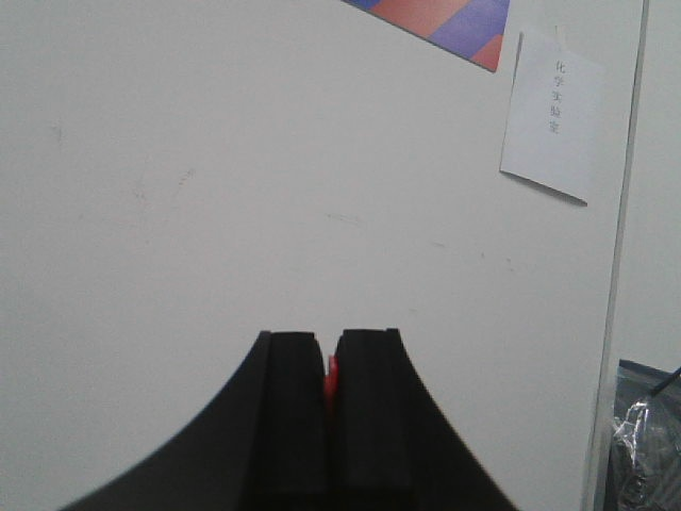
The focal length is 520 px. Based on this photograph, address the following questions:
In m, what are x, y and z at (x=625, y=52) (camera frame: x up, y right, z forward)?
(0.370, 0.611, 1.095)

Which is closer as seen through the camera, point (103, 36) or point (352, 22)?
point (103, 36)

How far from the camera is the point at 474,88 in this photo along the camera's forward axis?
0.939 m

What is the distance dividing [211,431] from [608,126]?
115.0cm

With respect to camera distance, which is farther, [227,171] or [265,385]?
[227,171]

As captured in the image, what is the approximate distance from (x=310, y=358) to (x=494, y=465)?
2.865 feet

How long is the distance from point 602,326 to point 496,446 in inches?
12.39

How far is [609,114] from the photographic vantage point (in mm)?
1054

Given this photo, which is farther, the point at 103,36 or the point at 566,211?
the point at 566,211

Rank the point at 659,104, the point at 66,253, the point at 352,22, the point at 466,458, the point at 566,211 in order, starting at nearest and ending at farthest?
the point at 466,458
the point at 66,253
the point at 352,22
the point at 566,211
the point at 659,104

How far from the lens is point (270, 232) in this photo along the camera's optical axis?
77.3 centimetres

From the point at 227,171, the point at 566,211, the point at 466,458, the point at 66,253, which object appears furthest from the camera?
the point at 566,211

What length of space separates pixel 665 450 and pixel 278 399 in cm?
106.7

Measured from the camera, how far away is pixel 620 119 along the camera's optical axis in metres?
1.064

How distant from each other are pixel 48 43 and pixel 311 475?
30.43 inches

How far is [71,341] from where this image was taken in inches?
26.05

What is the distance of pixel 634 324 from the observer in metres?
1.002

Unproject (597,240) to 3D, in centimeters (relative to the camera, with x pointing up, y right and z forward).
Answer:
(-1.6, 50.8, 100.2)

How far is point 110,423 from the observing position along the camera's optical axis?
66.4cm

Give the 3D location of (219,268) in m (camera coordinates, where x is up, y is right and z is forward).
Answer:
(-0.052, -0.154, 0.740)

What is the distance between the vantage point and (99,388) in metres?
0.665

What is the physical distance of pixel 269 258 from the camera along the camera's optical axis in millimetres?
767

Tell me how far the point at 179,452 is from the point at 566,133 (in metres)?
1.067
